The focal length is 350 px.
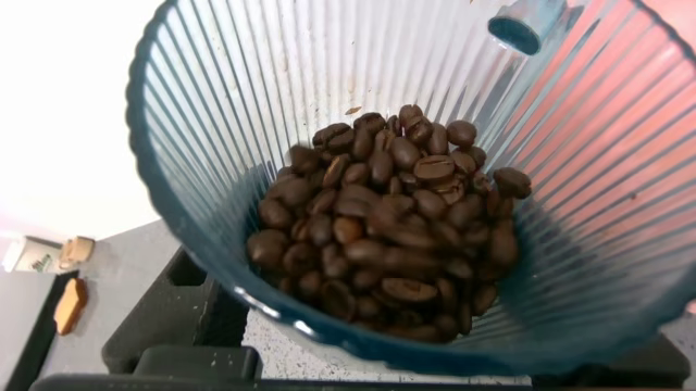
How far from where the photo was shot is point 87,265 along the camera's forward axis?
2.676ft

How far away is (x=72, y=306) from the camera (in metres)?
0.728

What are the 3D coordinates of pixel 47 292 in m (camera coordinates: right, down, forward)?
(-0.782, 0.262, 0.924)

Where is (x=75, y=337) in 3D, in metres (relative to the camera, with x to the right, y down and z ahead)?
(-0.529, 0.285, 0.692)

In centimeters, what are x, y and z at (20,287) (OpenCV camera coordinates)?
(-82.4, 23.9, 89.3)

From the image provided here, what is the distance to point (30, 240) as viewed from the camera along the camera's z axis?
89.8 cm

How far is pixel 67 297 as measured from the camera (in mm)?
761

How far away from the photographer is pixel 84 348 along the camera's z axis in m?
0.641

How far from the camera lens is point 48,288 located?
92.7cm

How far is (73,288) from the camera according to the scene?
760mm

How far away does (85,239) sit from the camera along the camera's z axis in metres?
0.848

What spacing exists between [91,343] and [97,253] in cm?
24.3

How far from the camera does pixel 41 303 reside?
0.910m
